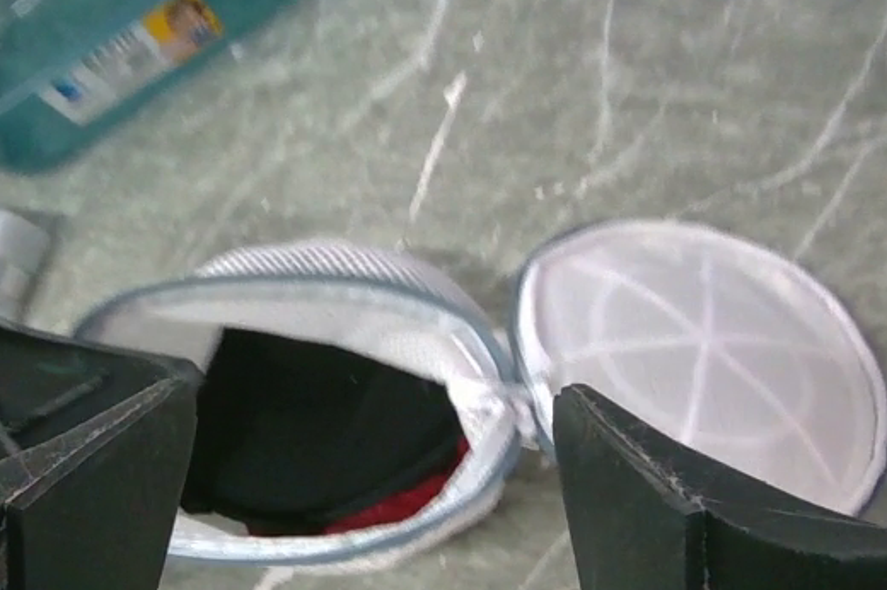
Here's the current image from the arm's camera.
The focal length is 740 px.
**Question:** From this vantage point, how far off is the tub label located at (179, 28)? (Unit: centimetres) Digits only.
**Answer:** 48.9

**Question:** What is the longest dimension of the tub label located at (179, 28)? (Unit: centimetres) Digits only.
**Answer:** 12.4

